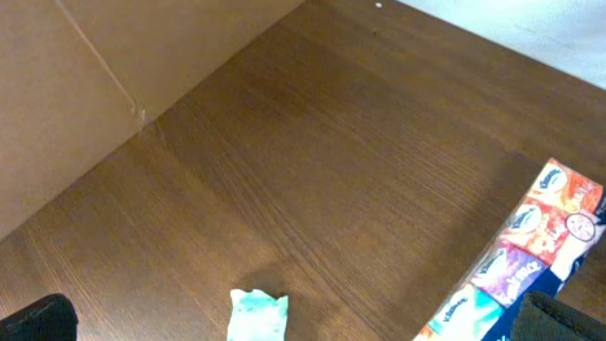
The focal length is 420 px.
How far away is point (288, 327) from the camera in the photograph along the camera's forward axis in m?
0.43

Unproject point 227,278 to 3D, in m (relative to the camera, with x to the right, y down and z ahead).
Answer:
(-0.084, 0.120, 0.472)

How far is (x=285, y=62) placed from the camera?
0.64 m

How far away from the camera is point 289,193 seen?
1.696 ft

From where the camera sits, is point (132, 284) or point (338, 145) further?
point (338, 145)

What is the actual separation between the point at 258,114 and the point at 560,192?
38.1 cm

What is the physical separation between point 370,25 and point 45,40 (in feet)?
1.45

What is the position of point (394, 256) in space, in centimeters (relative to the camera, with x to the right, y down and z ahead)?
(9.8, 9.2, 45.1)

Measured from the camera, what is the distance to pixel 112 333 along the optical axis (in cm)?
46.2

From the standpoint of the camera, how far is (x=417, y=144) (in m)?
0.52

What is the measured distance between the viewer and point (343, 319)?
0.43 metres

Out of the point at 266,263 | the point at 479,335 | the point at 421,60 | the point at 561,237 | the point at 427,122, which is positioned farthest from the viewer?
the point at 421,60

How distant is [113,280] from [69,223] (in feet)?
0.38

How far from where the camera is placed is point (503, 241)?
1.251 ft

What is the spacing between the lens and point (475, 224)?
45.4 centimetres

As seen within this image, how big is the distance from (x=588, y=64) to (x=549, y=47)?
0.166ft

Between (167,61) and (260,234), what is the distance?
28.0cm

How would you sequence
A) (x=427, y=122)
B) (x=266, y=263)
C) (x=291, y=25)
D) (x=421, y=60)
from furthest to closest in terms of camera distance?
1. (x=291, y=25)
2. (x=421, y=60)
3. (x=427, y=122)
4. (x=266, y=263)

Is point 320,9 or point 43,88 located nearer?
point 43,88

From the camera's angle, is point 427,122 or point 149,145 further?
point 149,145

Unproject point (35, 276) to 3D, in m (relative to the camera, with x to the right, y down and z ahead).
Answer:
(-0.327, 0.130, 0.518)

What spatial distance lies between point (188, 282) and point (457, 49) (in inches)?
18.76

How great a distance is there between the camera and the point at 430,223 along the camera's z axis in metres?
0.46
